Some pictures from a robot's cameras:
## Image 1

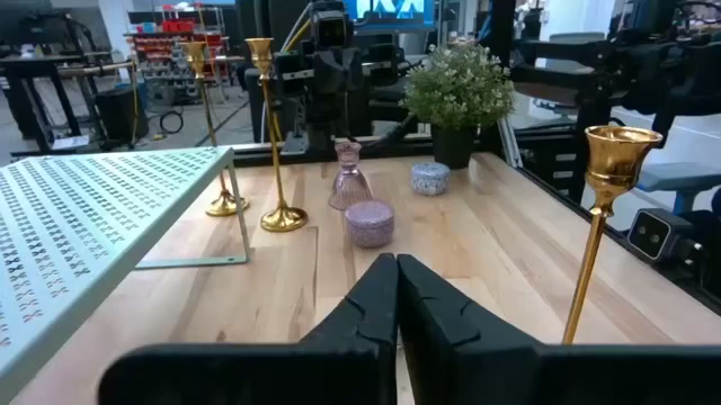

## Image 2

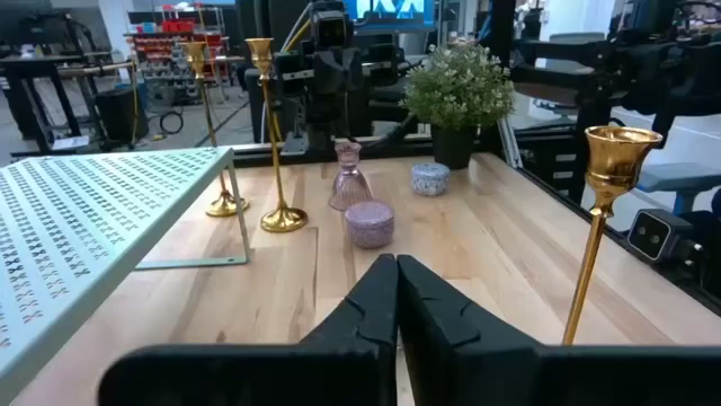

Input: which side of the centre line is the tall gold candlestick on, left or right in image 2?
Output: right
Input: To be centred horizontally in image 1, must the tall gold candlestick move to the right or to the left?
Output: left
